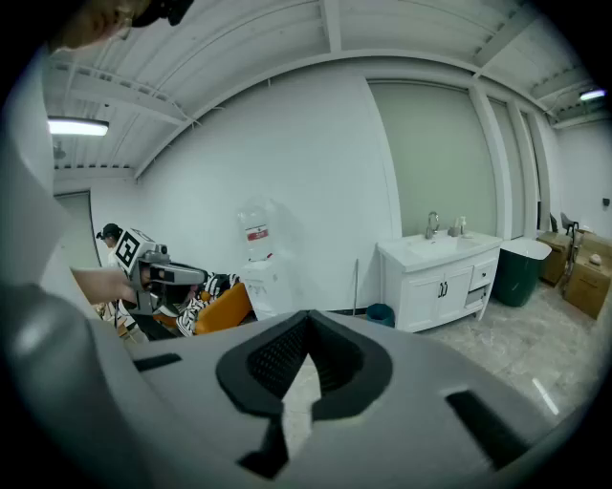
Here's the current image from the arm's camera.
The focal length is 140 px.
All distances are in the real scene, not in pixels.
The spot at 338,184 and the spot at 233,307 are 166.0 cm apart.
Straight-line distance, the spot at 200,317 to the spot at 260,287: 66.8 cm.
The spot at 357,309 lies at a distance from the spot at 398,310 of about 63.1 cm.
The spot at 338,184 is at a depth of 122.2 cm.
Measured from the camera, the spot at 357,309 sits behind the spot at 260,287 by 31.0 cm.
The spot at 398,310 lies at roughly 90.3 cm from the camera.
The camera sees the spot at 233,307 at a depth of 141.1 cm.
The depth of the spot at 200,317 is 104.8 cm.
